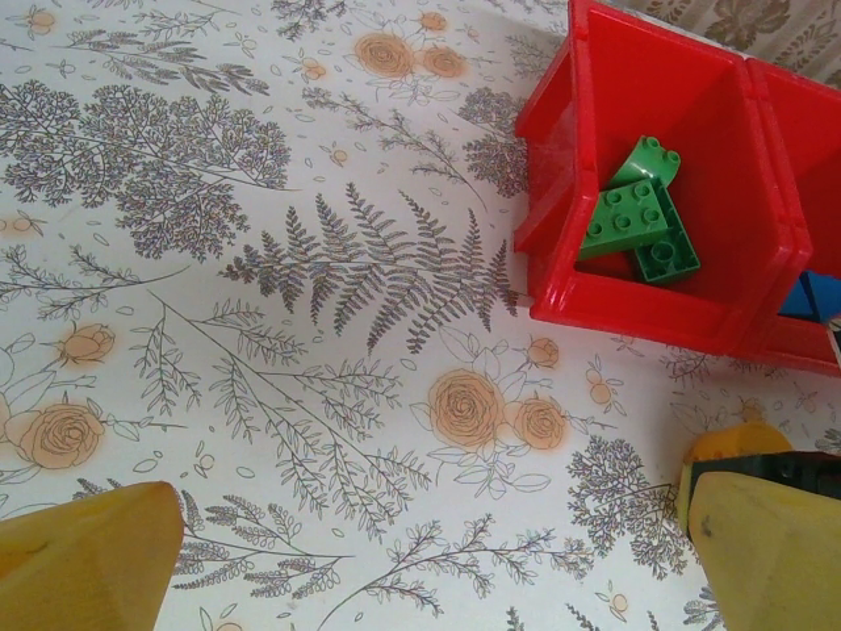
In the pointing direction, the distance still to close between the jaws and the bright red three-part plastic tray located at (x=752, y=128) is 23.5 centimetres.
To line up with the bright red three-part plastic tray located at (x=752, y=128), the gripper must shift right.
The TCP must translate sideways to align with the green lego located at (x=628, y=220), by 11.1 centimetres to the right.
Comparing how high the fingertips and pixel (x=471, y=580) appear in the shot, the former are higher.
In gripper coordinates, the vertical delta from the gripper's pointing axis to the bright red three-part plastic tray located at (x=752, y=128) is 4.3 centimetres up.
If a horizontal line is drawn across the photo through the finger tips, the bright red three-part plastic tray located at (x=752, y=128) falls above it.
